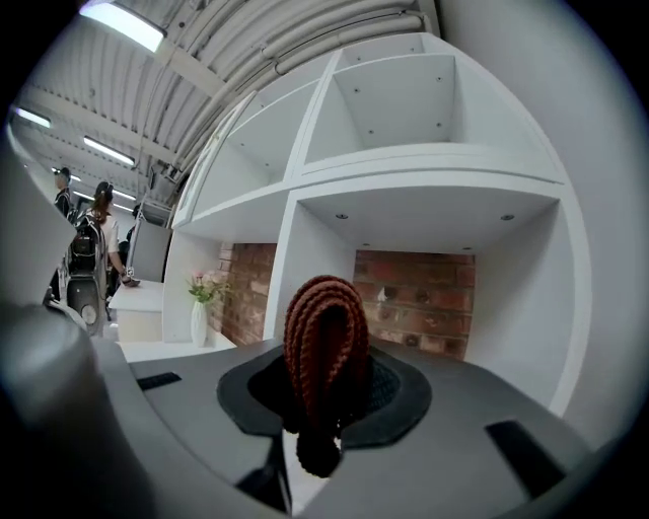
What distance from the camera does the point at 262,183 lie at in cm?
57.8

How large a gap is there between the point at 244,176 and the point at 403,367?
0.67 m

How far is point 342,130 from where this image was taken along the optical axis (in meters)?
0.25

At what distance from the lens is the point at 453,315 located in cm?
29.2

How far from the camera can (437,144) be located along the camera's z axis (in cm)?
9.8

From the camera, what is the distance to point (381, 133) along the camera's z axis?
350mm

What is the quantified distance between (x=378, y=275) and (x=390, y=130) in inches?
16.01

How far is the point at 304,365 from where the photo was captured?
0.07m

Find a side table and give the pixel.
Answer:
(137, 297)

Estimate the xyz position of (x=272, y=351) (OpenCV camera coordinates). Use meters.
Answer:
(-0.030, 0.052, 0.076)

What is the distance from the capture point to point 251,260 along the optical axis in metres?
0.66

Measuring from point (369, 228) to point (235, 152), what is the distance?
1.884ft

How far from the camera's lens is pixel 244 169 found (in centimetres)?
49.6

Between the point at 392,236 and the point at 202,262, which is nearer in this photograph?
the point at 392,236

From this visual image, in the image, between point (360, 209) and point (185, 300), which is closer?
point (360, 209)

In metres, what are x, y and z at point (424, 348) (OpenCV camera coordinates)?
(0.241, 0.222, 0.308)

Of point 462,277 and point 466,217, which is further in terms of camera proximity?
point 462,277

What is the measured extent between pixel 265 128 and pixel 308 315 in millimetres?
557
